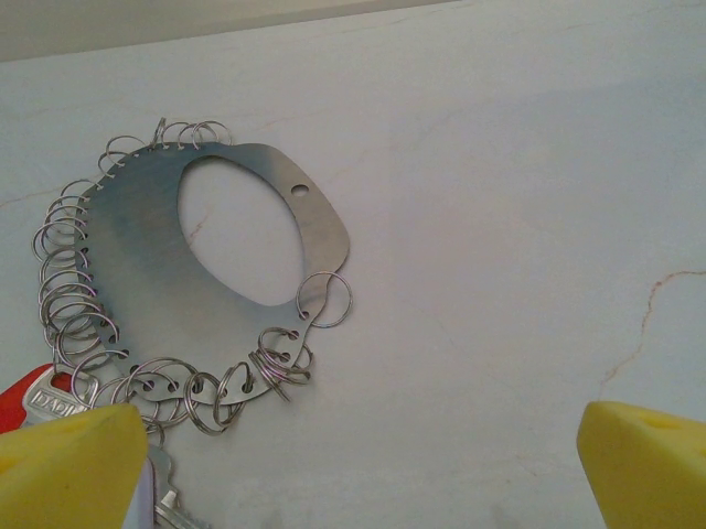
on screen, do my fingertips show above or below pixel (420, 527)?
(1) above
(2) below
1
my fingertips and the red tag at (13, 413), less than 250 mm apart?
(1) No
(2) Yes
2
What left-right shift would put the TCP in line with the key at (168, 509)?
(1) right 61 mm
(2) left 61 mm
2
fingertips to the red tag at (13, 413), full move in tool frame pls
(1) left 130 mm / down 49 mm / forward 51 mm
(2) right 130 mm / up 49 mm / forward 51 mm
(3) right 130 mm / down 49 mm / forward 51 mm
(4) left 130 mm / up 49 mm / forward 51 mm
1
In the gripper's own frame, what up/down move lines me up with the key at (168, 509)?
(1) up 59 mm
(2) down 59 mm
2
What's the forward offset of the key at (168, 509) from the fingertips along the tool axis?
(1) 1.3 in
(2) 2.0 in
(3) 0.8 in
3
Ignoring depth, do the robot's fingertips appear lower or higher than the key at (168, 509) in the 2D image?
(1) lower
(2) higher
2
